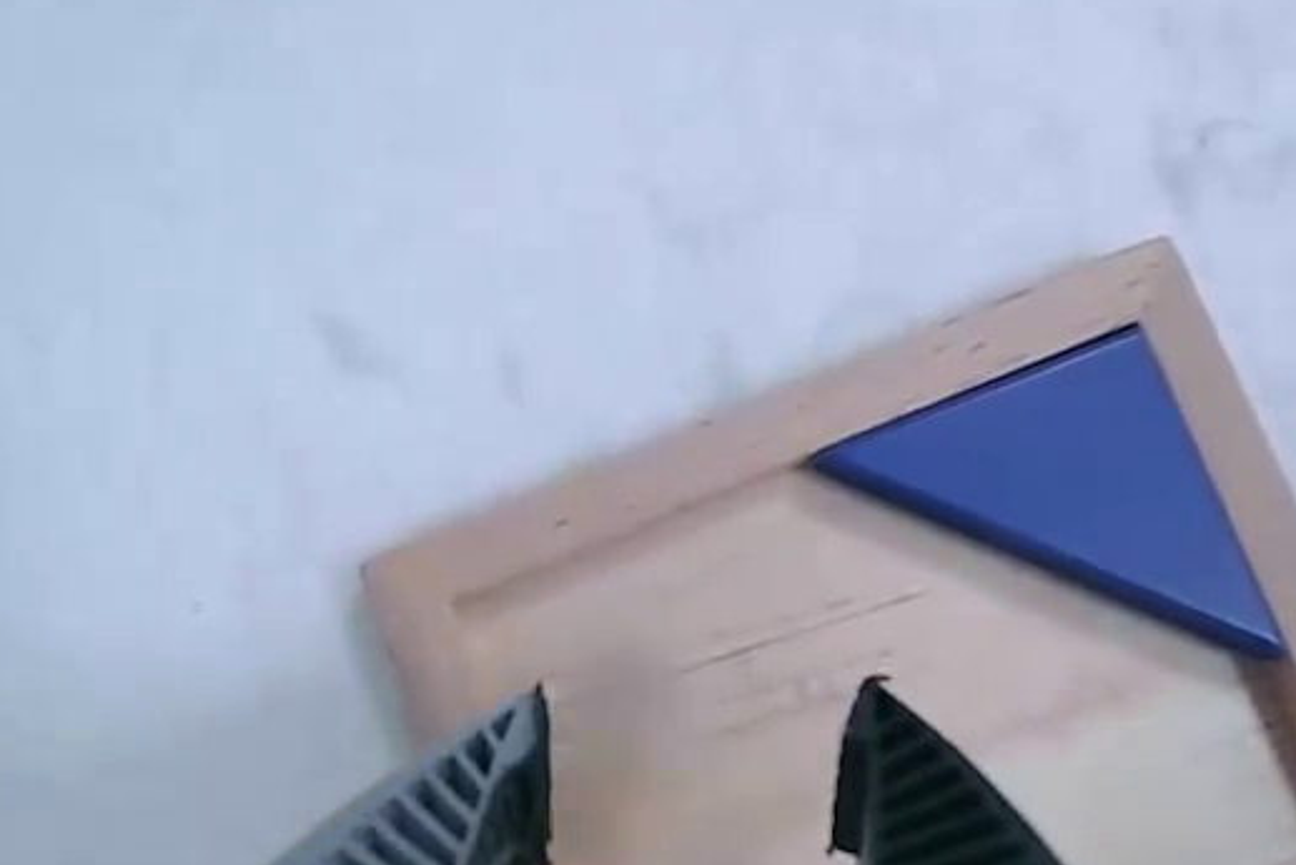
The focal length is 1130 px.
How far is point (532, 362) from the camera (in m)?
0.162
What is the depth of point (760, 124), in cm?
16.6
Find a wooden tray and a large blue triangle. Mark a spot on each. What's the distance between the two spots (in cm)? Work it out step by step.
Wooden tray: pixel (698, 592), depth ≈ 15.7 cm
Large blue triangle: pixel (1064, 460), depth ≈ 15.0 cm
Difference across the image ≈ 5.1 cm
Depth difference = 15.7 − 15.0 = 0.7 cm
Total distance = √(difference across the image² + depth difference²) = √(5.1² + 0.7²) = 5.1 cm
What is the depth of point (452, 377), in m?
0.162
